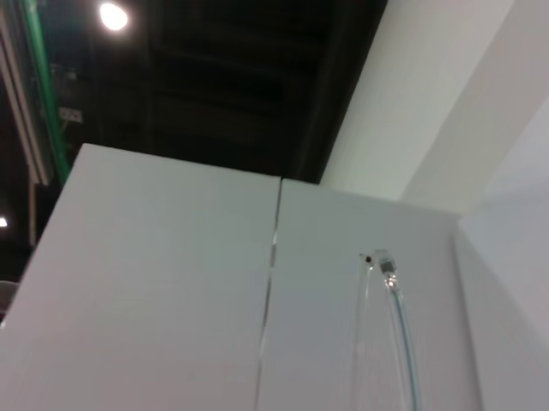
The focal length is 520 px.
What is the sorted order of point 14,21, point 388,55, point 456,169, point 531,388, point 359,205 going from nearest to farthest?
point 531,388 → point 359,205 → point 456,169 → point 388,55 → point 14,21

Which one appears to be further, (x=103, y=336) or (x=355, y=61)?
(x=355, y=61)

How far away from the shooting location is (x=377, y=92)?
1966 mm

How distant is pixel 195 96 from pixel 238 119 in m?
0.250

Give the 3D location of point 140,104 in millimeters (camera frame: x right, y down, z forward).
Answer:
(-743, -546, 2769)

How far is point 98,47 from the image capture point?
8.424 ft

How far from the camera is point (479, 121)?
1.174 metres

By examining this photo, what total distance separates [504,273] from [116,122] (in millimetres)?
2473

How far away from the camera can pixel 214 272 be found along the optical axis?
0.867 meters

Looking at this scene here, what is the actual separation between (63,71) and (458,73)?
2113mm

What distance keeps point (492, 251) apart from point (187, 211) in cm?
52.0

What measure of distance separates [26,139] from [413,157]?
7.099ft

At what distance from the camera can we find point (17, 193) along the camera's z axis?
3210mm

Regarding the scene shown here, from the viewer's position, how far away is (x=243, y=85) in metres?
2.613

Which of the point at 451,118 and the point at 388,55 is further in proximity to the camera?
the point at 388,55

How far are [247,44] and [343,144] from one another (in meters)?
0.664

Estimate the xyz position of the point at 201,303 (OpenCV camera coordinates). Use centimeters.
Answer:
(-12.7, 15.6, 83.6)

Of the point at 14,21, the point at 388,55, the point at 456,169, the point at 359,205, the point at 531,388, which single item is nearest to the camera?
the point at 531,388

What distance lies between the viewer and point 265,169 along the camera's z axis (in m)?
2.957

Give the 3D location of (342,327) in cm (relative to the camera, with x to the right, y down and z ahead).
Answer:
(10.3, 20.0, 86.1)

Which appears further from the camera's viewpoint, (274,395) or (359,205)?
(359,205)

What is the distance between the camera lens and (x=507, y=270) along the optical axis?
813 millimetres

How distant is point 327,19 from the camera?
2343mm
